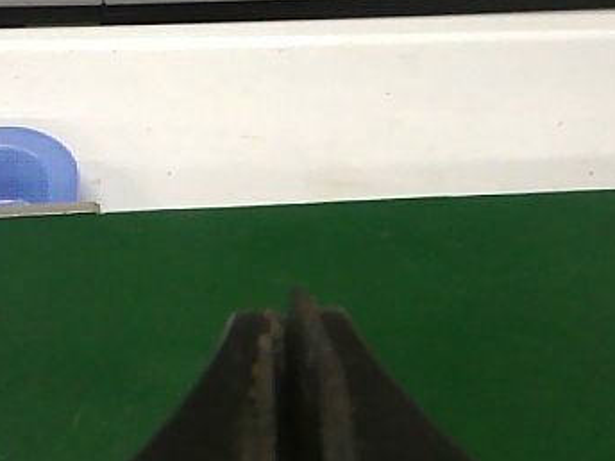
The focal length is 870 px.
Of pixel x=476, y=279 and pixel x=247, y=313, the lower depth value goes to pixel x=247, y=313.
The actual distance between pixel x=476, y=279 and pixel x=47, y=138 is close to 21 centimetres.
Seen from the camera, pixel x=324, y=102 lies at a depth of 48 centimetres.
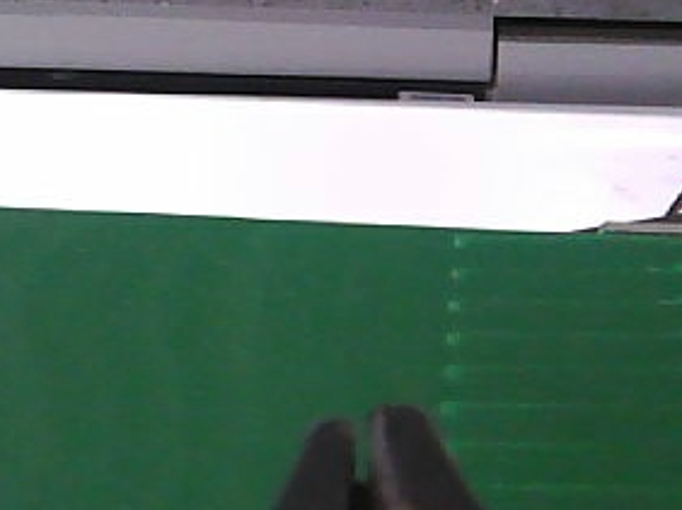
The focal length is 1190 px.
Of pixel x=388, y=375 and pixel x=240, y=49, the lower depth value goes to pixel x=388, y=375.
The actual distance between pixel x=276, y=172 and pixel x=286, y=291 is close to 17 centimetres.
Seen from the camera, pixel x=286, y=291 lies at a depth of 40 centimetres.
